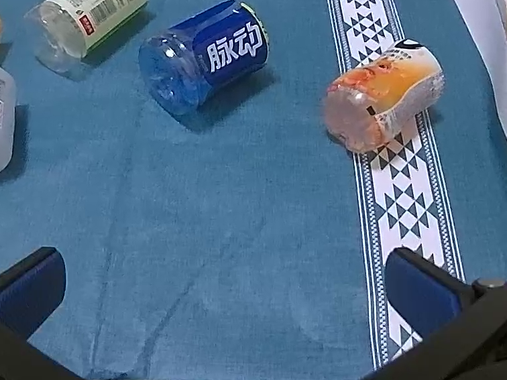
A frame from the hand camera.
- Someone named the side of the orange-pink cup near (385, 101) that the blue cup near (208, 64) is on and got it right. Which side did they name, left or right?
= left
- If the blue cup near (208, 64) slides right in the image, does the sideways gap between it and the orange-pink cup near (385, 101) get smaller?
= yes
